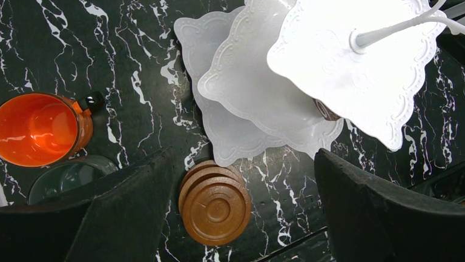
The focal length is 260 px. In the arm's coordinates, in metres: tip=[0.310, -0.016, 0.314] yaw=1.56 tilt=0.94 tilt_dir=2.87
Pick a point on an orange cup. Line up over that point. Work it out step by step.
Orange cup: at (43, 120)
Spot straight below the gripper: (186, 133)
Error right in the picture ≈ -0.196 m
Error up in the picture ≈ 0.020 m
Picture right, in the arm's axes = (cos(yaw), sin(yaw)) = (cos(1.56), sin(1.56)) = (0.011, 1.000)
Picture up, in the arm's axes = (-sin(yaw), cos(yaw)) = (-1.000, 0.011)
Move = error right * picture right + error up * picture up = -0.196 * (0.011, 1.000) + 0.020 * (-1.000, 0.011) = (-0.022, -0.196) m
Target = tip + move = (0.310, -0.016) + (-0.022, -0.196) = (0.288, -0.212) m
Length of the move = sqrt((-0.022)^2 + (-0.196)^2) = 0.197 m
Lined up to begin with (within 0.02 m)? 0.197 >= 0.02, so no
